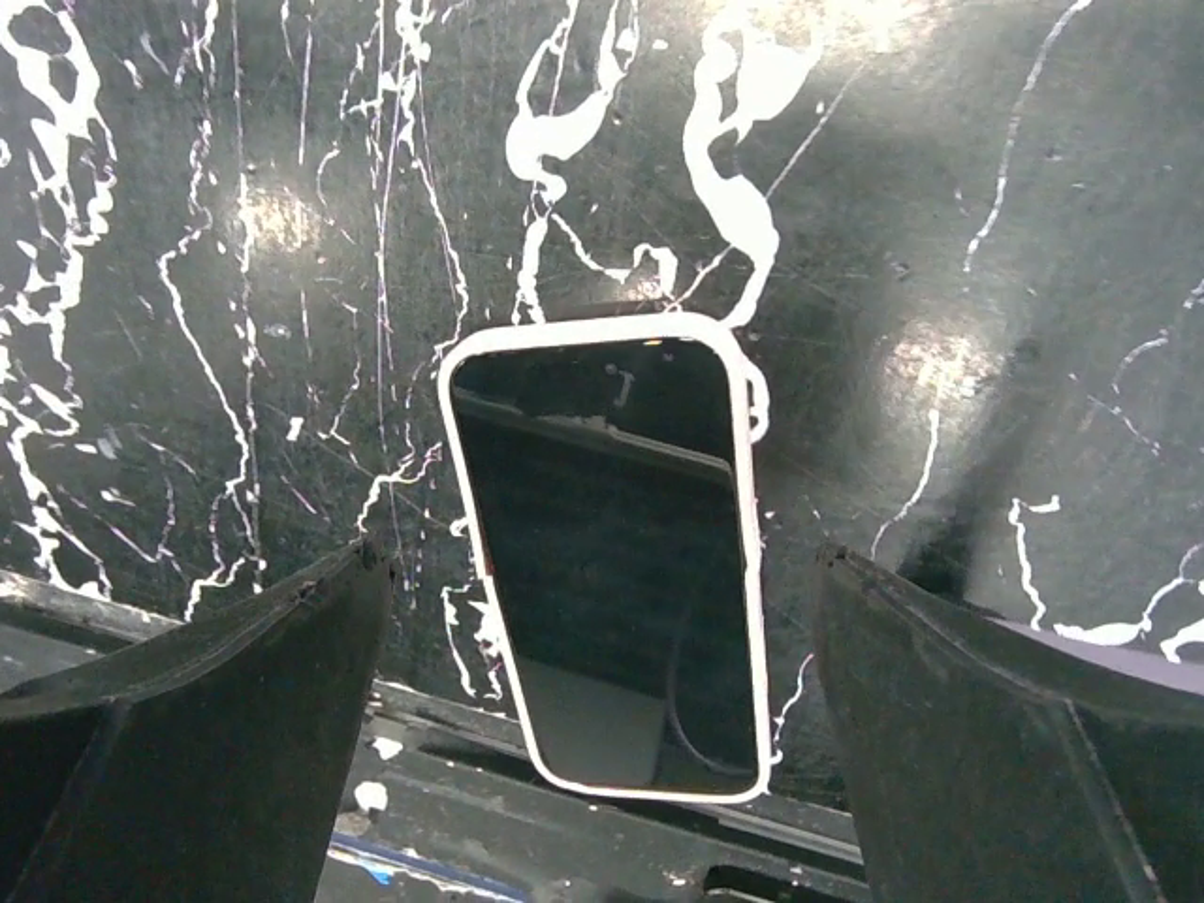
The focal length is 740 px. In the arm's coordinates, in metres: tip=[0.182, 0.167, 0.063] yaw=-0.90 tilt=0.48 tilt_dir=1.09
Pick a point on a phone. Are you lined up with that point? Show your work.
Phone: pixel (599, 437)
Spot straight below the gripper: (630, 475)
Gap right in the picture ≈ -0.008 m
Gap up in the picture ≈ 0.009 m
Picture right, in the arm's axes = (cos(yaw), sin(yaw)) = (cos(-0.90), sin(-0.90)) = (0.622, -0.783)
Picture up, in the arm's axes = (-sin(yaw), cos(yaw)) = (0.783, 0.622)
Move = gap right × picture right + gap up × picture up = -0.008 × (0.622, -0.783) + 0.009 × (0.783, 0.622) = (0.002, 0.012) m
Goal = tip + move = (0.182, 0.167) + (0.002, 0.012) = (0.184, 0.179) m
Length of the move = √(0.002² + 0.012²) = 0.012 m
Lined up (within 0.02 m)? 0.012 < 0.02, so yes
